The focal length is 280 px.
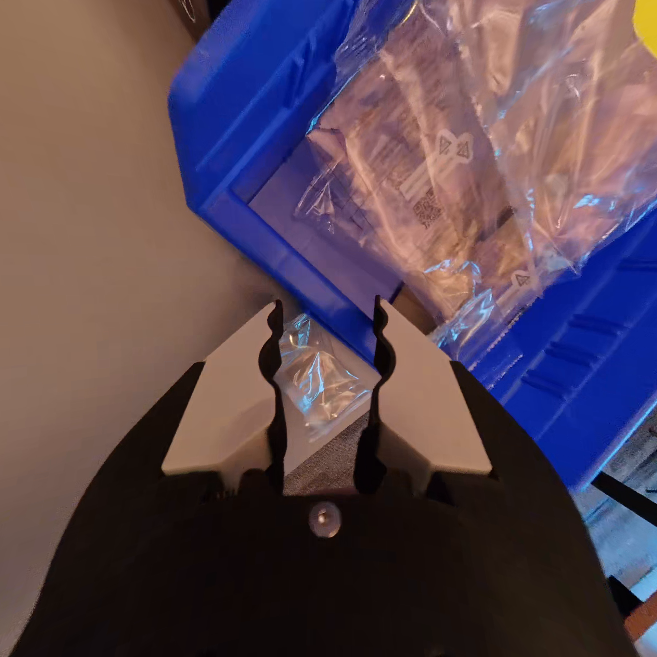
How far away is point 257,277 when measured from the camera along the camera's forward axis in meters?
0.166

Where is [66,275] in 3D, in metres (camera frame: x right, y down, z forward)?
(-0.132, -0.027, 0.139)

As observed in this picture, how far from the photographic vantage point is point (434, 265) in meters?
0.148

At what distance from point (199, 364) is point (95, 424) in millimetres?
123

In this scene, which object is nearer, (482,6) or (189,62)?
(189,62)

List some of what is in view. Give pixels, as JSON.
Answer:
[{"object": "small crumpled clear bag", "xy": [320, 376]}]

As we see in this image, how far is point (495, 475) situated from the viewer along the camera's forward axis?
0.199 feet

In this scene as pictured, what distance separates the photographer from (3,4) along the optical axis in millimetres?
112

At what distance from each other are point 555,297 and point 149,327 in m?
0.258

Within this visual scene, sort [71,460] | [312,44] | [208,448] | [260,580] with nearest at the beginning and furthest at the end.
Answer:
1. [260,580]
2. [208,448]
3. [312,44]
4. [71,460]

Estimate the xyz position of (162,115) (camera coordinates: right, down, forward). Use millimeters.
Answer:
(-81, -104, 135)

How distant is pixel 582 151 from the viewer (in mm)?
123

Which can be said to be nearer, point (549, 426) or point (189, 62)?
point (189, 62)

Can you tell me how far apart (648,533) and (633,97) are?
3430 mm

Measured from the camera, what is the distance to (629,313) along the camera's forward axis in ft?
0.509

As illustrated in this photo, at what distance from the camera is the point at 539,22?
0.335 feet

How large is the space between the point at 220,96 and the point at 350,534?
10.7 cm

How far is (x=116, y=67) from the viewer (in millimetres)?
126
